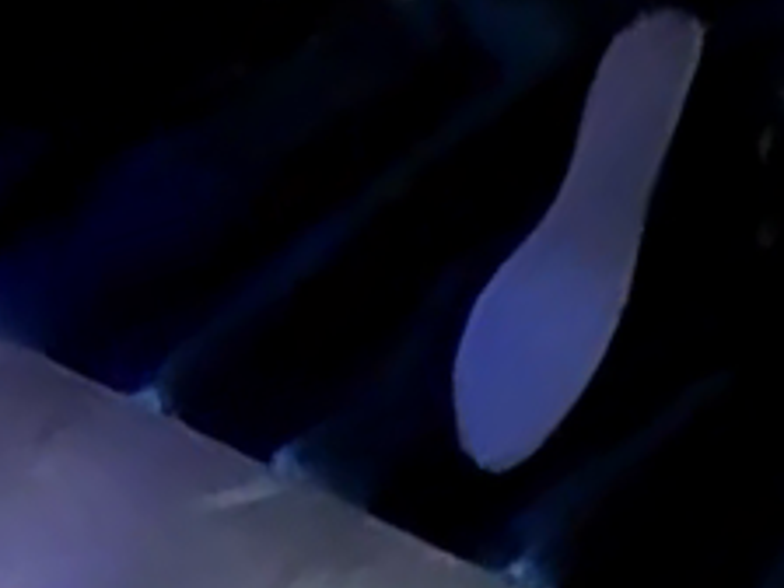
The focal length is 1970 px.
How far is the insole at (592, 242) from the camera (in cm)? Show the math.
Edge pixels: (699, 22), (471, 462)
Actual size ≈ 21.1 cm
Size in the image = √((699 - 471)² + (462 - 22)²) = 496 px
Depth = focal length × actual size / size in the image = 1970 × 21.1 / 496 = 83.8 cm
